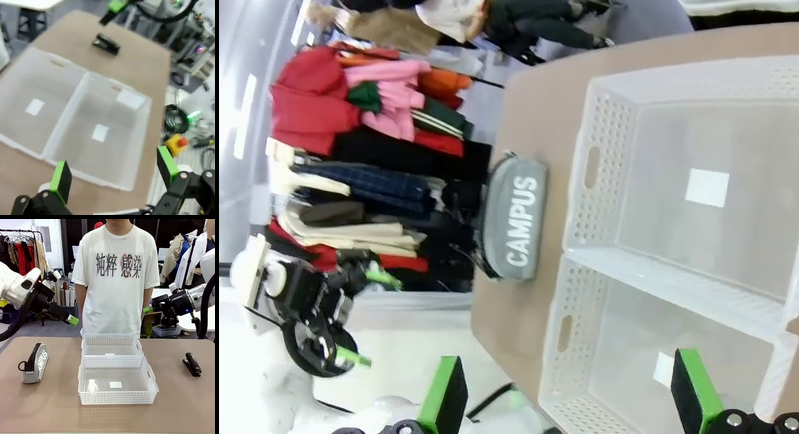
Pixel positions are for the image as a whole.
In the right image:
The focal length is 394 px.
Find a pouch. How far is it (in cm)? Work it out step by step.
Pixel: (513, 219)
Edges: (503, 278), (517, 155)
Apparent size = sqrt((517 - 503)**2 + (278 - 155)**2) = 124 px
Real size ~ 20.4 cm
Distance from the camera = focal length * real size / apparent size = 394 * 20.4 / 124 = 64.8 cm
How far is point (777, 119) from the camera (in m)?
0.323
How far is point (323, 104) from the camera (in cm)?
129.7
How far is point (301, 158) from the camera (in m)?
1.408
